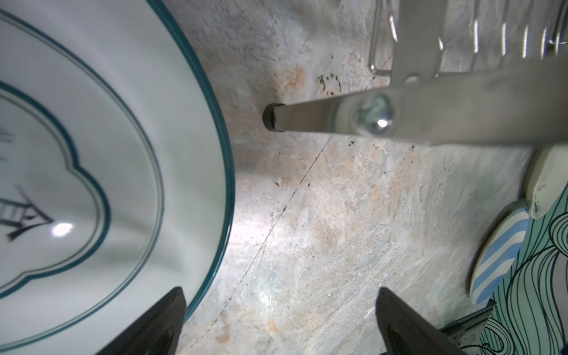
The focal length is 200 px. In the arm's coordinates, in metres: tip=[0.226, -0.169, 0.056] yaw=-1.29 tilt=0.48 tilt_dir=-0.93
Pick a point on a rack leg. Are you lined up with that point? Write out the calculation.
Rack leg: at (274, 118)
Spot straight below the gripper: (245, 239)
Offset right in the image ≈ 0.017 m
Offset up in the image ≈ 0.075 m
Image right, in the arm's axes = (cos(yaw), sin(yaw)) = (cos(-1.29), sin(-1.29)) = (0.277, -0.961)
Image up, in the arm's axes = (-sin(yaw), cos(yaw)) = (0.961, 0.277)
Move = offset right * image right + offset up * image up = 0.017 * (0.277, -0.961) + 0.075 * (0.961, 0.277) = (0.077, 0.004) m
New position = tip + move = (0.226, -0.169) + (0.077, 0.004) = (0.303, -0.165) m
Distance to move = sqrt(0.077^2 + 0.004^2) = 0.077 m
Lined up (within 0.02 m)? 0.077 >= 0.02, so no
